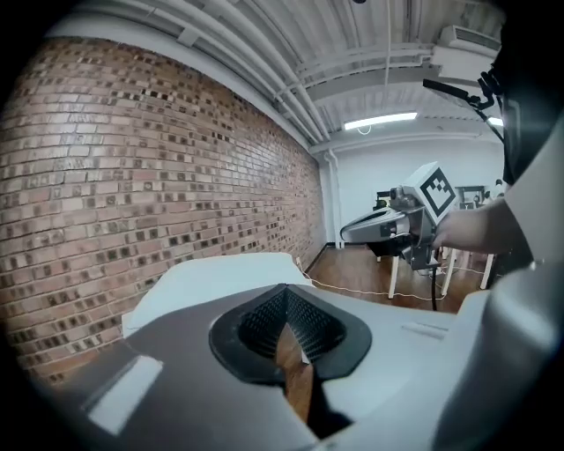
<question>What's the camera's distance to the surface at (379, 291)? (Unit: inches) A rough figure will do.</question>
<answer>about 54 in</answer>
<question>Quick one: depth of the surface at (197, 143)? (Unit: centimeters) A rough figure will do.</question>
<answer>about 71 cm</answer>
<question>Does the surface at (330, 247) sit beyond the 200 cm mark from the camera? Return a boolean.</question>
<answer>true</answer>
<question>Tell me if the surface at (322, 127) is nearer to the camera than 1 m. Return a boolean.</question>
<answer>false</answer>
